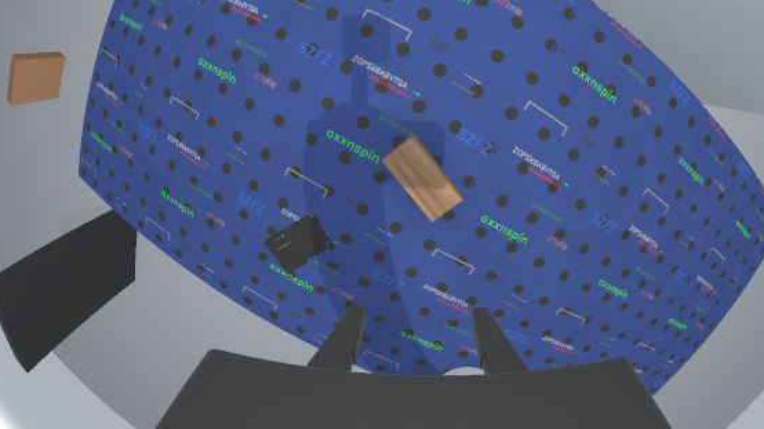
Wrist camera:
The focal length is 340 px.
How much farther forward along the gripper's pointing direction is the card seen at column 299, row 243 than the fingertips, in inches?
About 9.8in, forward only.
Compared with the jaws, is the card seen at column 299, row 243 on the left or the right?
From what I can see, left.
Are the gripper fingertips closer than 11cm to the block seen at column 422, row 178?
Nope
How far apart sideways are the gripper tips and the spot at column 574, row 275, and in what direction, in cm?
That's 20.3cm right.
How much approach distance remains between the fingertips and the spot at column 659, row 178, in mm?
The spot at column 659, row 178: 239mm.
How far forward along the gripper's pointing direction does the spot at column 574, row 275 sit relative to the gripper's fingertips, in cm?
Around 24.3cm forward.
